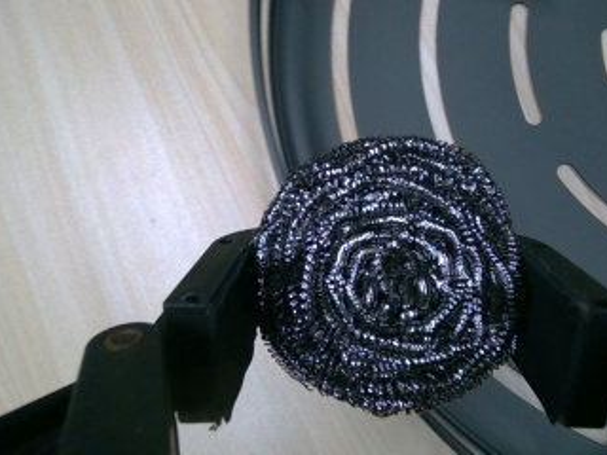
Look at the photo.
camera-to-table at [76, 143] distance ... 0.201 m
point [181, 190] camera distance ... 0.192 m
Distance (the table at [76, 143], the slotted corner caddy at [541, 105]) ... 0.213 m
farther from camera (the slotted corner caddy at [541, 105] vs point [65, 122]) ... point [65, 122]
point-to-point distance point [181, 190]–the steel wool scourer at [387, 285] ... 0.147 m
